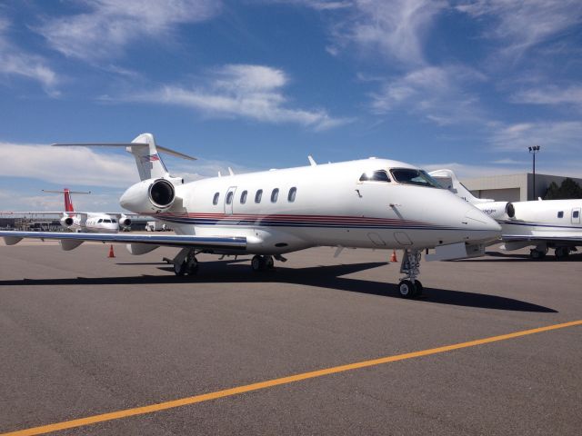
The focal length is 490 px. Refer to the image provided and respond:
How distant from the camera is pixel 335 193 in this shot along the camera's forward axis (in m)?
10.7

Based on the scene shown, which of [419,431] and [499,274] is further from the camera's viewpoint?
[499,274]

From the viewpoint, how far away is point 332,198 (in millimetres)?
10680

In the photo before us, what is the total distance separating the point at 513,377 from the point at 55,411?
4.06 metres

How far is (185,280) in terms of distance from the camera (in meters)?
12.7

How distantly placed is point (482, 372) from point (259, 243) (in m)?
8.04

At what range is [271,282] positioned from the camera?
1224cm

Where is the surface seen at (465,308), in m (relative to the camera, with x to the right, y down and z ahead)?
(3.03, 1.57, 8.46)

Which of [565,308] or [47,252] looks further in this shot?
[47,252]

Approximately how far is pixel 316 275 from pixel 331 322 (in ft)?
21.4

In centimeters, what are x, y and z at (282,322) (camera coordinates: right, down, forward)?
(-13, 155, 725)

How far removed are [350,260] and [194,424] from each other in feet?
52.2

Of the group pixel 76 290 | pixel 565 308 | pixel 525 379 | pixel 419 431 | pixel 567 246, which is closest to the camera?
pixel 419 431

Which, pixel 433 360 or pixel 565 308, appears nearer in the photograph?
pixel 433 360

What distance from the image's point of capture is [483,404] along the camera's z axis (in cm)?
397

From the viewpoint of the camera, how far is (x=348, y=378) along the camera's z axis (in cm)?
463

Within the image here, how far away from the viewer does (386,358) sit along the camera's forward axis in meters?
5.31

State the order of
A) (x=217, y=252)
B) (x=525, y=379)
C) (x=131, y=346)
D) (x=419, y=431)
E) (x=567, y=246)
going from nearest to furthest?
(x=419, y=431), (x=525, y=379), (x=131, y=346), (x=217, y=252), (x=567, y=246)

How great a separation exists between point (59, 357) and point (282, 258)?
31.4 feet

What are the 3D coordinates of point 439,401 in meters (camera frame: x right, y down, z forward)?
(1.23, 1.52, 4.04)

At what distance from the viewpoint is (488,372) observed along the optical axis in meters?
4.82

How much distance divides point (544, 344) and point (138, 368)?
474 cm

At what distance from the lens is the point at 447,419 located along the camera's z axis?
12.1 feet
